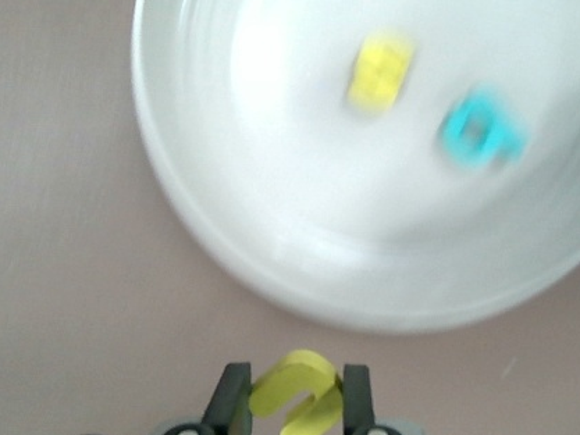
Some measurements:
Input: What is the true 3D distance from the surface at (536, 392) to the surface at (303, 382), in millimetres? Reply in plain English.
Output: Straight-line distance, the surface at (536, 392) to the surface at (303, 382): 154 millimetres.
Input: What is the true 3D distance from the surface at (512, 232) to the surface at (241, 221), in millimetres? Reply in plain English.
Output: Straight-line distance, the surface at (512, 232) to the surface at (241, 221): 113 millimetres.
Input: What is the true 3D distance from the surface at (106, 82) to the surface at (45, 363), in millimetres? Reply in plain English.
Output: Straight-line distance, the surface at (106, 82) to the surface at (45, 363): 130 millimetres.
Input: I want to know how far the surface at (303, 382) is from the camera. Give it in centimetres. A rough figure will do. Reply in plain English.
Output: The surface at (303, 382) lies at roughly 15 centimetres from the camera.
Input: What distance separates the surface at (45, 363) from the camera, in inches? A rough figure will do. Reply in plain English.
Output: From where the picture was taken, the surface at (45, 363) is about 10 inches away.
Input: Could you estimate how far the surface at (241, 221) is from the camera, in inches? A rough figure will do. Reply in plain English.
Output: The surface at (241, 221) sits 9 inches from the camera.
